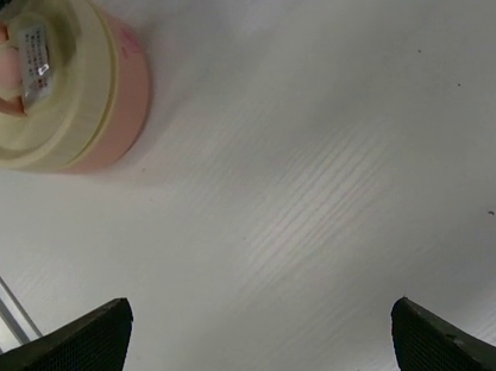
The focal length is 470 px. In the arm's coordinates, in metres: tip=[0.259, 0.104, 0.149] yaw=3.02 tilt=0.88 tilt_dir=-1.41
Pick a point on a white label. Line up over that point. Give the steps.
White label: pixel (33, 38)
Going straight down, the gripper lands at: (334, 272)
Offset right in the image ≈ -0.161 m
Offset up in the image ≈ 0.134 m
Image right, in the arm's axes = (cos(yaw), sin(yaw)) = (cos(3.02), sin(3.02)) = (-0.993, 0.121)
Image up, in the arm's axes = (-sin(yaw), cos(yaw)) = (-0.121, -0.993)
Move = offset right × image right + offset up × image up = -0.161 × (-0.993, 0.121) + 0.134 × (-0.121, -0.993) = (0.144, -0.153) m
Target = tip + move = (0.259, 0.104) + (0.144, -0.153) = (0.403, -0.049) m
Distance to move = √(0.144² + (-0.153)²) = 0.210 m
Lined up before the move (within 0.02 m)? 0.210 ≥ 0.02, so no
